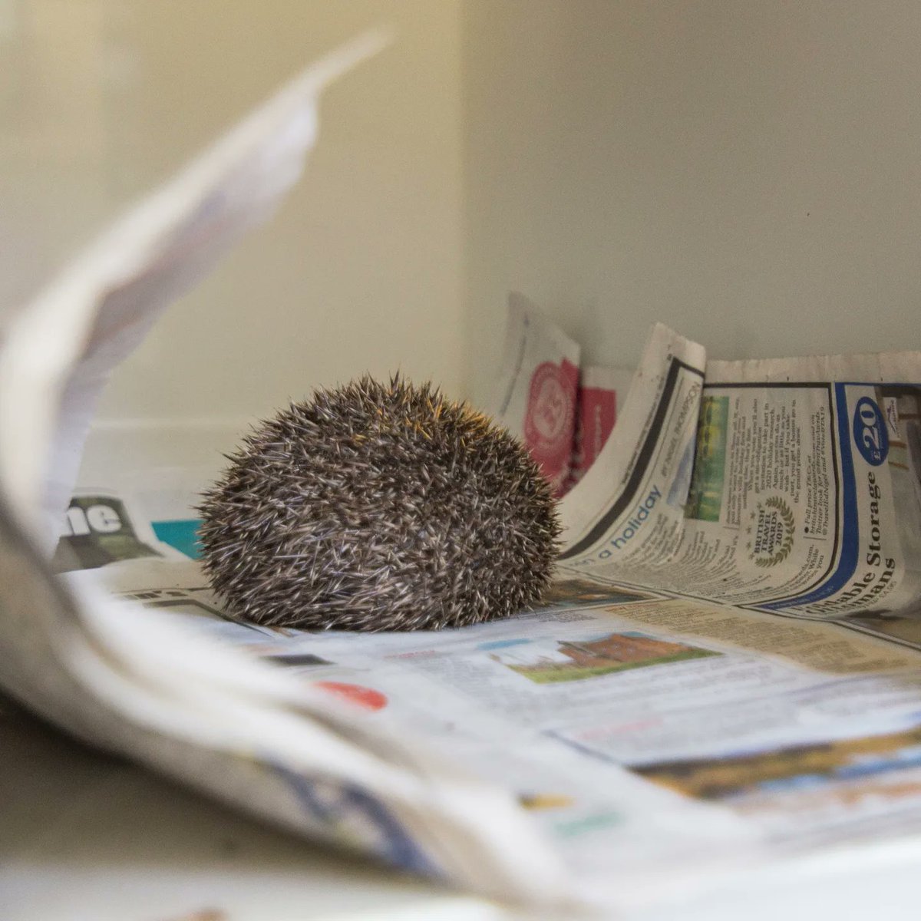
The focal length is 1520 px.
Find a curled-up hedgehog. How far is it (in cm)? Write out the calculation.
Location: (378, 514)
Endpoints: (204, 519), (556, 511)
Apparent size = sqrt((556 - 204)**2 + (519 - 511)**2) = 352 px
Physical size ~ 15.0 cm
Depth = focal length * physical size / apparent size = 1520 * 15.0 / 352 = 64.8 cm
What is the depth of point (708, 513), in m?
0.79
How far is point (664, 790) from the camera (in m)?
0.46
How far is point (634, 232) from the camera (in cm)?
90.1
